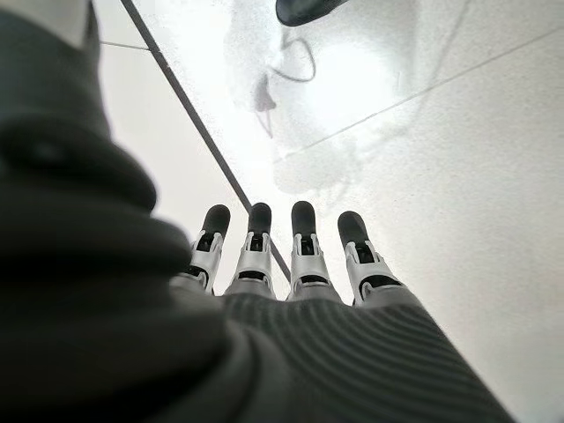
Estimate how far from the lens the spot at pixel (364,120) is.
0.53 meters

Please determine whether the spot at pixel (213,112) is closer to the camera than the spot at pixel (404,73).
no

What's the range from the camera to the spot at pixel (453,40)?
0.45 meters

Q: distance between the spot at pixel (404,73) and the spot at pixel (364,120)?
0.10 meters

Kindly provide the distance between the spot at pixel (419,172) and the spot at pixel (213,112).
0.46 meters

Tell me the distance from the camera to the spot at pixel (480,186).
0.55 meters

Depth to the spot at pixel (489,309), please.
0.66 meters

